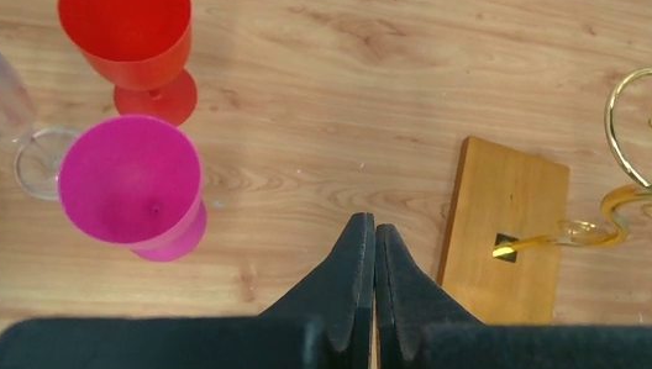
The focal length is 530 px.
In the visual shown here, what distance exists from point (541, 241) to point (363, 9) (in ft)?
1.02

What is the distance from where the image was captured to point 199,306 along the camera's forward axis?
0.48 meters

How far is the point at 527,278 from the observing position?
516 mm

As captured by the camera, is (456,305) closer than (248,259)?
Yes

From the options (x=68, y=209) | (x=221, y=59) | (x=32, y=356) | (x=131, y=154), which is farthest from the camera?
(x=221, y=59)

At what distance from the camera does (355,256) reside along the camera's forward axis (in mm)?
116

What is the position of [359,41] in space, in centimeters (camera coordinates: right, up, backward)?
(3.8, 15.4, -56.9)

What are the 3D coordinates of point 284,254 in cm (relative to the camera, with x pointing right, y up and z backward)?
(-3.7, -6.5, -50.6)

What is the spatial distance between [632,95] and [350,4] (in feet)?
1.18

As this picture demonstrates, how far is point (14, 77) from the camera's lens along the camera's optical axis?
0.33 m

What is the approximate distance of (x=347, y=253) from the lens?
0.12 meters

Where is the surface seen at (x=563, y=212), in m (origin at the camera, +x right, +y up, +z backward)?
(0.250, -0.030, -0.539)

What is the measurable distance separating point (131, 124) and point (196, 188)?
58 mm

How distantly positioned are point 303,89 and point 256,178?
0.343ft

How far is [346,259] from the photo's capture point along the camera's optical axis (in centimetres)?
11.4

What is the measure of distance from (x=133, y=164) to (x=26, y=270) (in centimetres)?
15.7

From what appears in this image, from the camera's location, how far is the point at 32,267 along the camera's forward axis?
1.549 ft

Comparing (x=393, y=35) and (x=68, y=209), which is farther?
(x=393, y=35)

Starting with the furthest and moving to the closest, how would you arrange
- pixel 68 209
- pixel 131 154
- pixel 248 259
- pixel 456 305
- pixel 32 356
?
pixel 248 259 → pixel 131 154 → pixel 68 209 → pixel 456 305 → pixel 32 356

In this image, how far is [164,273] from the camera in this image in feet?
1.60

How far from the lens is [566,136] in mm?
582

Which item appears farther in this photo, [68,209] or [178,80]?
[178,80]

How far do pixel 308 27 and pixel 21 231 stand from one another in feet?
1.07
